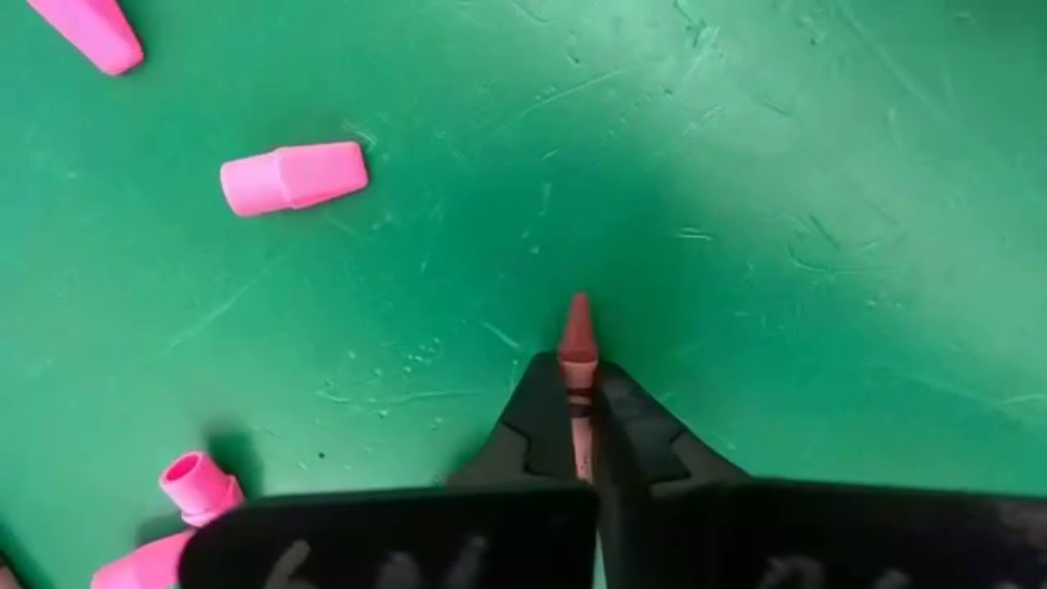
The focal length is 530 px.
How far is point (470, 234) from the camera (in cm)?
10.3
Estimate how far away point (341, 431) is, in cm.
11.8
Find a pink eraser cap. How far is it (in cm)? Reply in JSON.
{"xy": [296, 177], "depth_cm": 9.7}
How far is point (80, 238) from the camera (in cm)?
11.2
